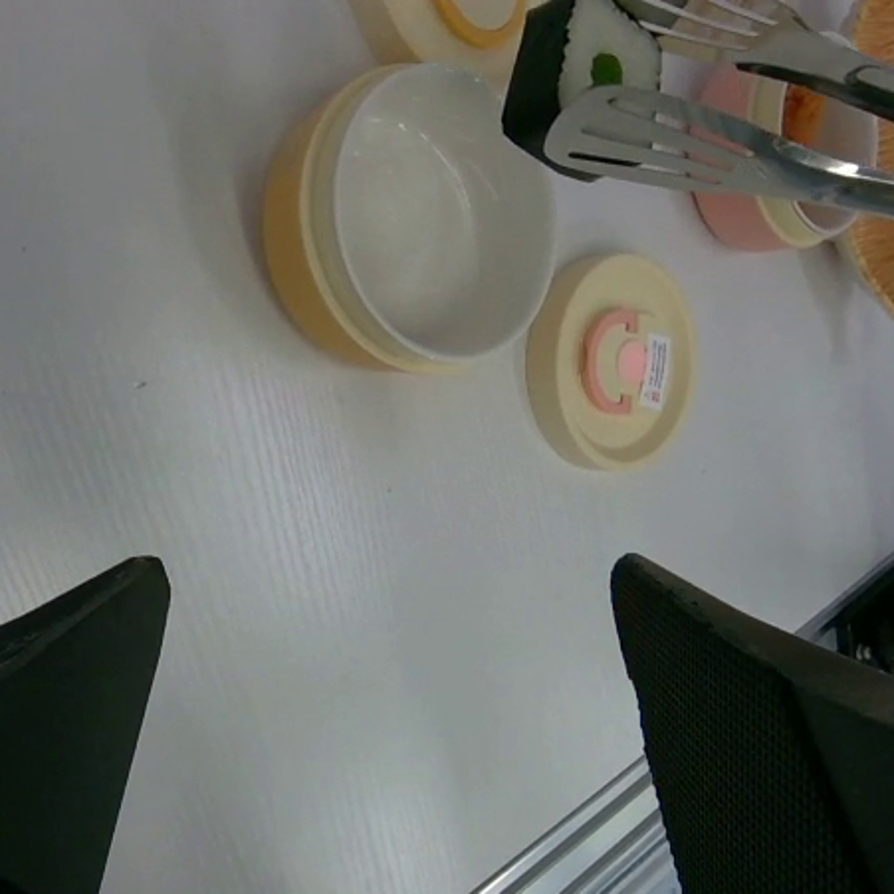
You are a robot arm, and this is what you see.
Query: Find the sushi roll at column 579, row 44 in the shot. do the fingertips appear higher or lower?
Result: Lower.
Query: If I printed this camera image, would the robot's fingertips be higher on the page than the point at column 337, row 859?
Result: Yes.
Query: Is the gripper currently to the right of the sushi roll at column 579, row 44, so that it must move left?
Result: No.
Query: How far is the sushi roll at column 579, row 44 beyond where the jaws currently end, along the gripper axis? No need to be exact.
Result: ~15 cm.
